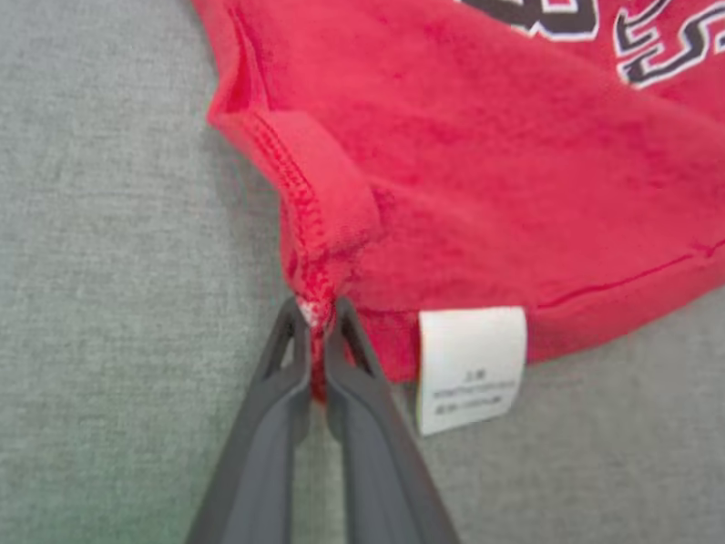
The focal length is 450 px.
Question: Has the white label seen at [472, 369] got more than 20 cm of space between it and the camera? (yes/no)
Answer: no

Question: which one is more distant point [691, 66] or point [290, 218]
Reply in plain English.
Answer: Seen from the camera, of point [691, 66] and point [290, 218] the further one is point [691, 66].

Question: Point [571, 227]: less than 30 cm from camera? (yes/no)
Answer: yes

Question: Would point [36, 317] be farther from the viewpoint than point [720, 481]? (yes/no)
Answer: no

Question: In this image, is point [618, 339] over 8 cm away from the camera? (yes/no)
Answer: yes

